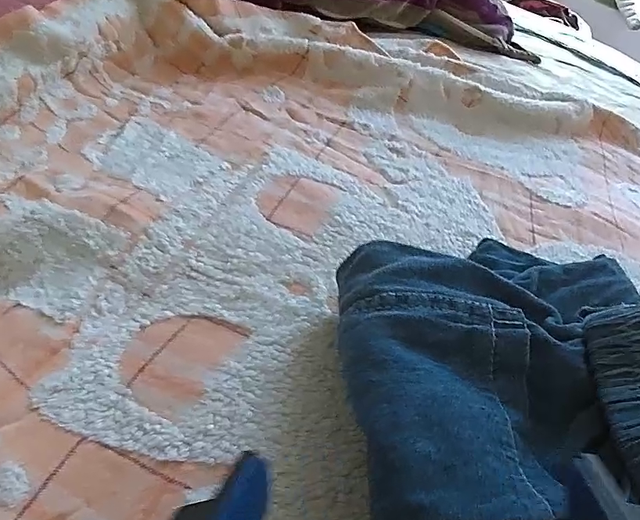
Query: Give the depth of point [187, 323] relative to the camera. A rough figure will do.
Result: 0.21 m
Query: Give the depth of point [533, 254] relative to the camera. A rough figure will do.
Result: 0.29 m
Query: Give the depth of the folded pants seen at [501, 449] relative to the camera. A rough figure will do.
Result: 0.13 m
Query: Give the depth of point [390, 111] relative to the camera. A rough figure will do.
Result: 0.42 m
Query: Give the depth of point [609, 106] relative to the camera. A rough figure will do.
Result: 0.68 m
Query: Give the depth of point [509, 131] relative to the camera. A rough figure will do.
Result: 0.44 m
